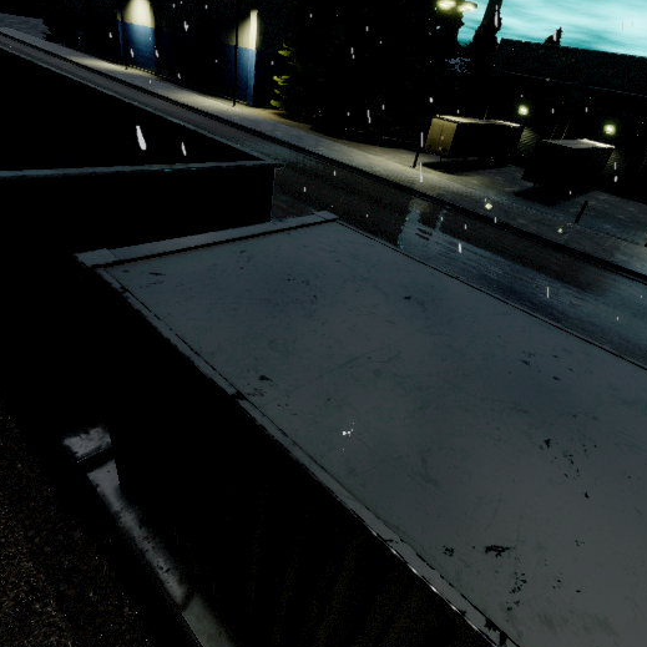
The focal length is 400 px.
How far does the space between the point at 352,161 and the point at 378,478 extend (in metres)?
28.6

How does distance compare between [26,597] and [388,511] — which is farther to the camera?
[26,597]

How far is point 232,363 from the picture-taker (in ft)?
6.97

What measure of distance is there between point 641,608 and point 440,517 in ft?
2.39

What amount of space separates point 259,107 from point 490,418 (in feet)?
162

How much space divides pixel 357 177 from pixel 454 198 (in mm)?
6110

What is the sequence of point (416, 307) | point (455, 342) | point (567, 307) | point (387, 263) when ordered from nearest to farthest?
point (455, 342) → point (416, 307) → point (387, 263) → point (567, 307)

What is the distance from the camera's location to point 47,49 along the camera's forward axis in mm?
57559

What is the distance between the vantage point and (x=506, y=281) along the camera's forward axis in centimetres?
1491

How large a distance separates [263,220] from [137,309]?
3.22 m

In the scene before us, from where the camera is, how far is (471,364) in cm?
245

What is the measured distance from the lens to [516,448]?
6.30ft

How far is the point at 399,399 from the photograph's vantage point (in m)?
2.09

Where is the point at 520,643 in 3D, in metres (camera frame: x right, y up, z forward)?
(0.62, -1.01, 1.23)

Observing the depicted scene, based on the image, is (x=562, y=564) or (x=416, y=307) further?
(x=416, y=307)

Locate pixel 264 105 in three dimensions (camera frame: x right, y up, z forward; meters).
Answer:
(-6.48, 24.53, 45.18)

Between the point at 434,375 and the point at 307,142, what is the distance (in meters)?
31.8

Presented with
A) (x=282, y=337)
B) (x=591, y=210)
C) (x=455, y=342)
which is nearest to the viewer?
(x=282, y=337)

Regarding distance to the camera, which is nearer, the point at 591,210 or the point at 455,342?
the point at 455,342

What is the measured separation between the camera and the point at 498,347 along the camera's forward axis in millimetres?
2666

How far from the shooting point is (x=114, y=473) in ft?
14.3

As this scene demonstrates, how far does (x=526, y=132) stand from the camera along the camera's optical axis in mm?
38929

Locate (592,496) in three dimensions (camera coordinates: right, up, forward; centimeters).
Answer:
(121, -77, 174)
